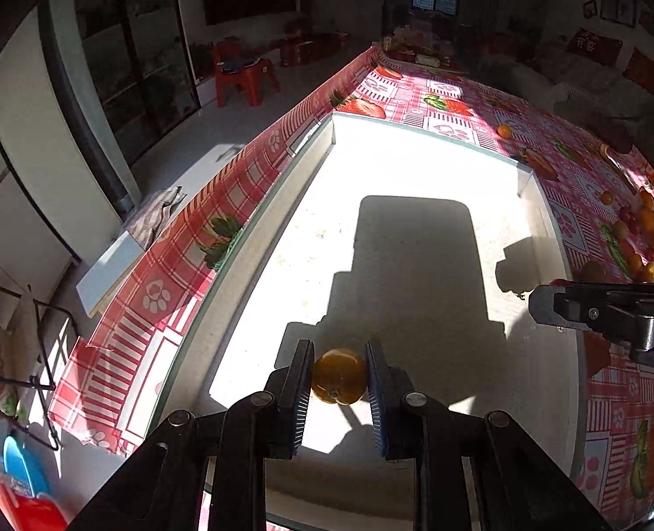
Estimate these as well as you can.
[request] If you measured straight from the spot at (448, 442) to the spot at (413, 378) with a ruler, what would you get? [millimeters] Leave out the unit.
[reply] 77
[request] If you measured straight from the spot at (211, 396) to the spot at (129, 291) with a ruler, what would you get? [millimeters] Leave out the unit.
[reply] 69
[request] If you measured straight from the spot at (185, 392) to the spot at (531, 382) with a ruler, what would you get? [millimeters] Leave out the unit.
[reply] 195
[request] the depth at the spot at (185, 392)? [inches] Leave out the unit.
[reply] 4.4
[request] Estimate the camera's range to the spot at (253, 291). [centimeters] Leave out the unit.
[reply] 16.1
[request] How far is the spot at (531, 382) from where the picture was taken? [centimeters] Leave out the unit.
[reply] 12.0
